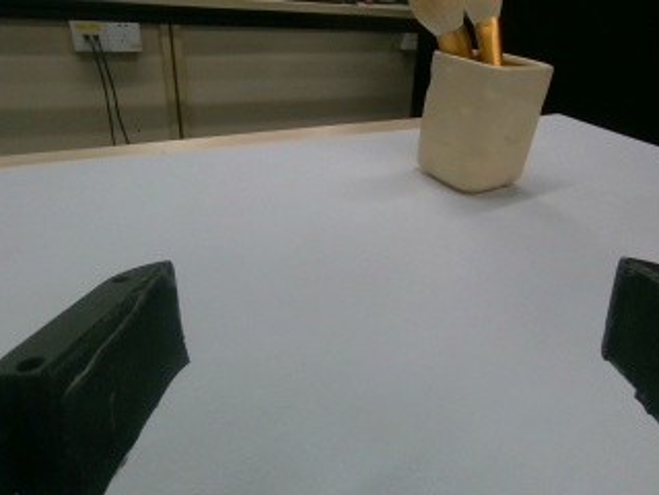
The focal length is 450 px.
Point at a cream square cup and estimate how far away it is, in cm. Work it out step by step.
Location: (484, 97)
Endpoints: (461, 191), (492, 67)
Size in pixels = √((492 − 461)² + (191 − 67)²) = 128 px
Actual size ≈ 10.5 cm
Depth = focal length × actual size ÷ size in pixels = 450 × 10.5 ÷ 128 = 36.9 cm
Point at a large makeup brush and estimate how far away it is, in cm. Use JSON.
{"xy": [484, 19], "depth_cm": 35.9}
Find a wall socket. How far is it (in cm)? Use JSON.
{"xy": [118, 36], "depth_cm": 125.2}
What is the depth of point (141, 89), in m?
1.365
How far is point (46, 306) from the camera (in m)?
0.232
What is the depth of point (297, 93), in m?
1.658
